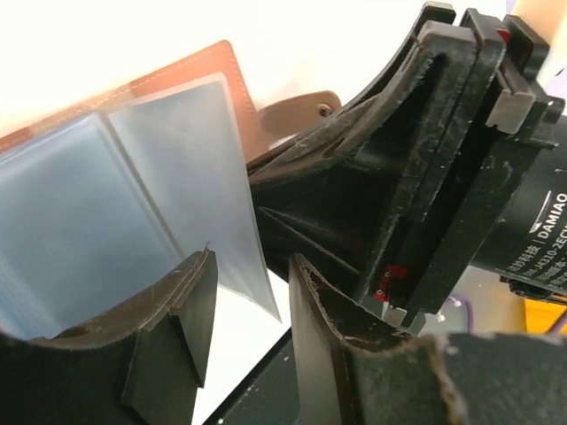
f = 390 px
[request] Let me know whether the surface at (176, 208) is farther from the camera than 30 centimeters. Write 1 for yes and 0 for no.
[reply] 0
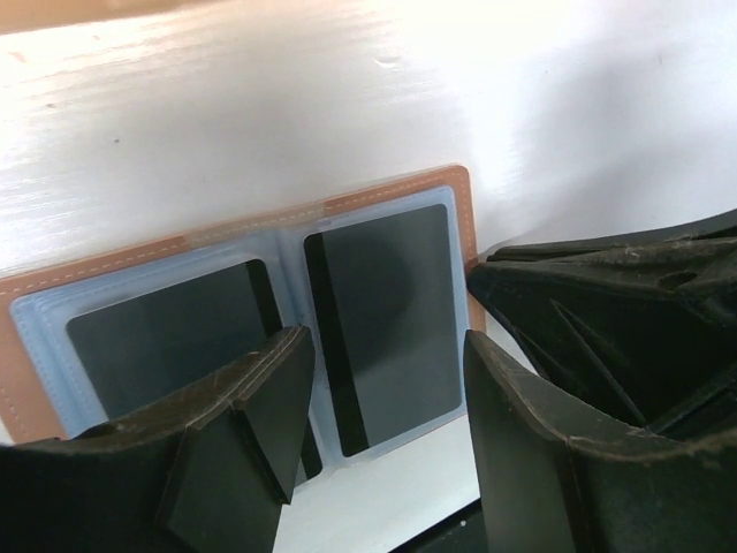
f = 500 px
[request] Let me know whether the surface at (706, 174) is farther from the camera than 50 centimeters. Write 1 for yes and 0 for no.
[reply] 0
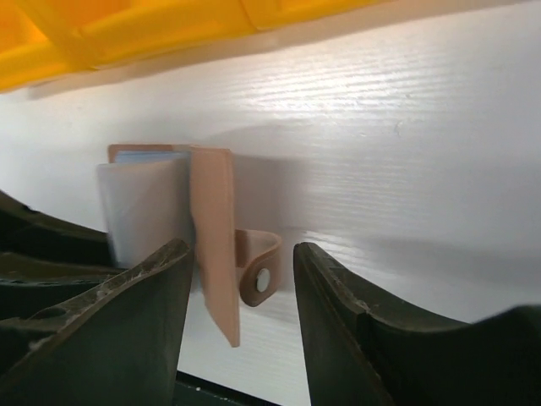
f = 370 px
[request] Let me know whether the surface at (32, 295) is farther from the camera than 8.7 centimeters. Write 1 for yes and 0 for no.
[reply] 1
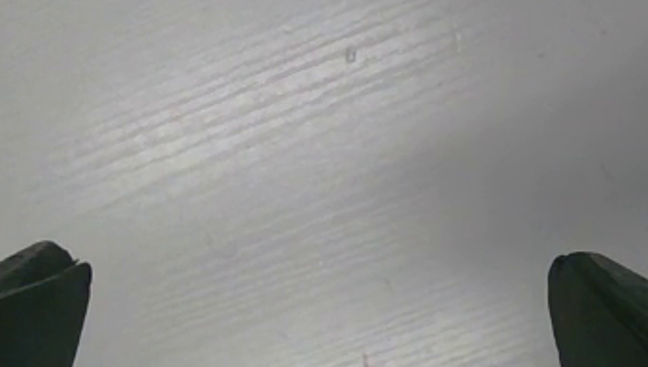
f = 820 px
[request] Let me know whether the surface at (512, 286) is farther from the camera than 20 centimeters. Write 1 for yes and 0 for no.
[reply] 1
